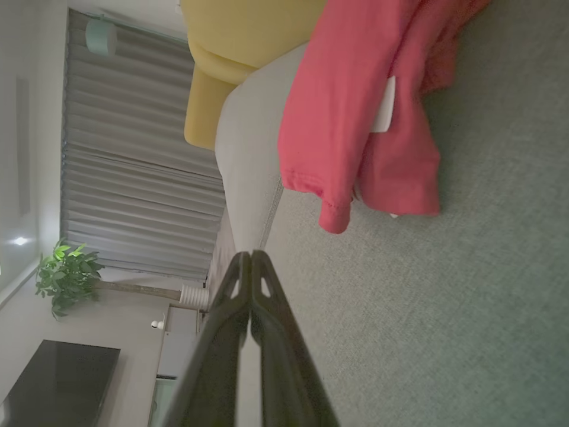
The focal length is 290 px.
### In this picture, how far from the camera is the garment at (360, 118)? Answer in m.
0.157

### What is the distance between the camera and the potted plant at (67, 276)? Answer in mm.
2783

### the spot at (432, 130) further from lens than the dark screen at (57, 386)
Nope

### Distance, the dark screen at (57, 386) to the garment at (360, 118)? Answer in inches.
119.7

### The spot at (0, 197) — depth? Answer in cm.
259.9

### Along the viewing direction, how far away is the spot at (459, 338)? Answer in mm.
134

